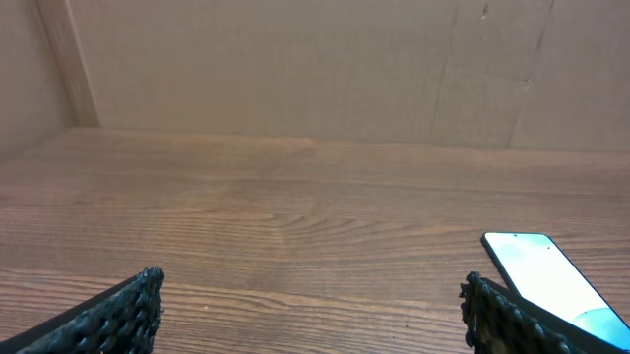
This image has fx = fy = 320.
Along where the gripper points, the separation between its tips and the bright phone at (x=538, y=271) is 172 mm.
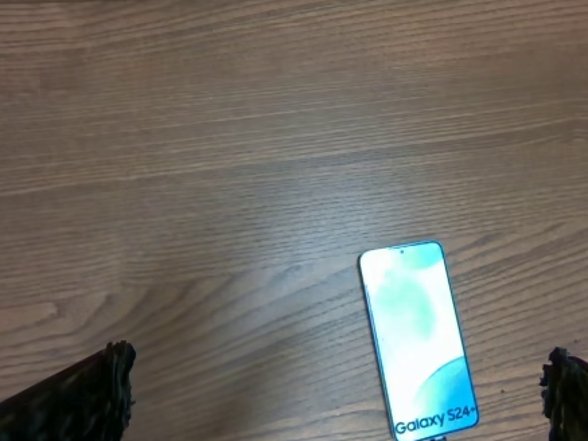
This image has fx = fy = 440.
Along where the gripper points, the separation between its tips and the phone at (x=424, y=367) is 199 mm.
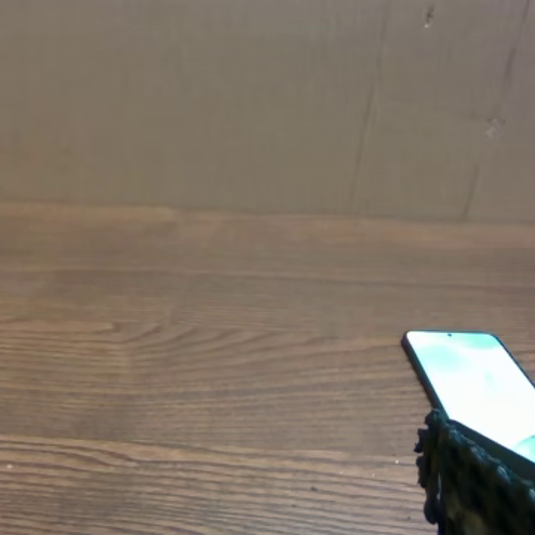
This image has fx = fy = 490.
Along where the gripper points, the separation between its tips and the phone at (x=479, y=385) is 196 mm.
